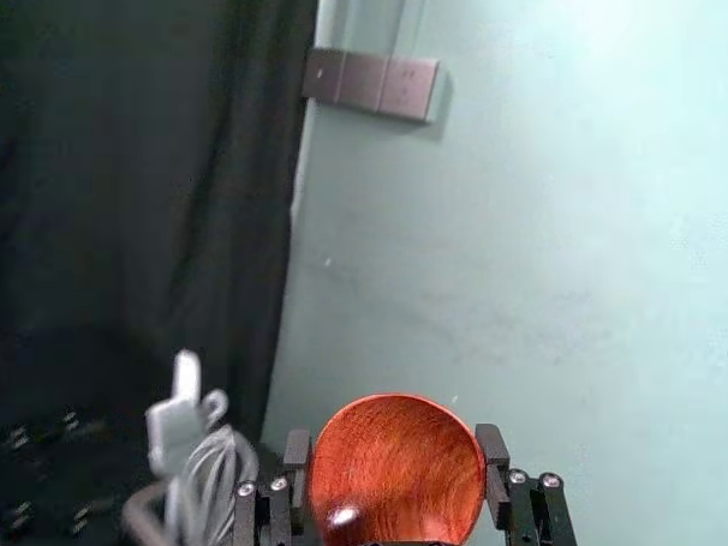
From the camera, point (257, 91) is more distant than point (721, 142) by 26.9 cm.
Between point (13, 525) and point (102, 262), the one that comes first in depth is point (13, 525).
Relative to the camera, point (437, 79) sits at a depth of 73.7 cm.
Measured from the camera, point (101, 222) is 77.0 cm away.
